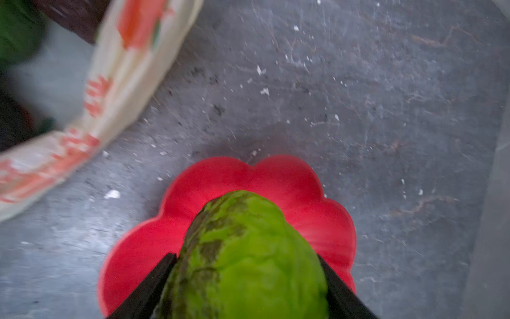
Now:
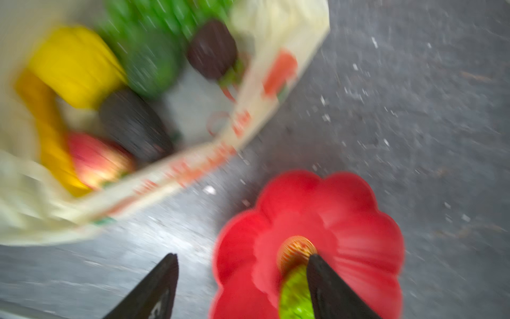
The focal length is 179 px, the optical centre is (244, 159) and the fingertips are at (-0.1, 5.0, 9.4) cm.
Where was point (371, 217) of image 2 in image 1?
[318, 205]
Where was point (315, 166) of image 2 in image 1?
[255, 151]
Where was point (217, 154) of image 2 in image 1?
[65, 147]
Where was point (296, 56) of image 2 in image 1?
out of view
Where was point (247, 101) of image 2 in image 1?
[102, 61]
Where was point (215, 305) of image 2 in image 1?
out of view
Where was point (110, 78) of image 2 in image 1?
out of view
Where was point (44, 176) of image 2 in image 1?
out of view
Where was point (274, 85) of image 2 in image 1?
[138, 28]
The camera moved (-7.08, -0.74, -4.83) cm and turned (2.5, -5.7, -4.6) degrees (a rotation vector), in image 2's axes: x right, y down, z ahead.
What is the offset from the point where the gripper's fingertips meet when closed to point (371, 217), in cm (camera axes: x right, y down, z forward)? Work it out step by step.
Match in image 1: (318, 205)
Lens distortion: small
Without the rotation = (318, 205) rotated by (-2.5, 5.7, 4.6) degrees = (336, 223)
Shift in x = 336 − 371 = -35 px
Pixels from centre = 336 − 244 = 92 px
Depth = (focal length × move right − pixels from centre × move ahead) / shift = (179 × (-7.08) − 92 × (-4.83)) / (-35) = (-1267.32 − (-444.36)) / (-35) = -822.96 / (-35) = 23.5 cm
Right of the camera ≈ 16.8 cm
Down from the camera ≈ 7.2 cm
Offset = (right, down, depth) − fingertips = (16.8, 7.2, 23.5) − (-0.1, 5.0, 9.4) = (16.9, 2.2, 14.1) cm
Would the fingertips close on that exact spot? no
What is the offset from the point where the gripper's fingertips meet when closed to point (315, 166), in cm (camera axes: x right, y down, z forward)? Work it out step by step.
Match in image 1: (255, 151)
Lens distortion: small
Without the rotation = (255, 151) rotated by (-2.5, 5.7, 4.6) degrees = (273, 160)
Shift in x = 273 − 315 = -42 px
Pixels from centre = 273 − 244 = 29 px
Depth = (focal length × move right − pixels from centre × move ahead) / shift = (179 × (-7.08) − 29 × (-4.83)) / (-42) = (-1267.32 − (-140.07)) / (-42) = -1127.25 / (-42) = 26.8 cm
Right of the camera = (x − centre x) × depth / focal length = (315 − 244) × 26.8 / 179 = 10.6 cm
Down from the camera = (y − centre y) × depth / focal length = (166 − 159) × 26.8 / 179 = 1.0 cm
Offset = (right, down, depth) − fingertips = (10.6, 1.0, 26.8) − (-0.1, 5.0, 9.4) = (10.7, -4.0, 17.4) cm
Would the fingertips close on that exact spot? no
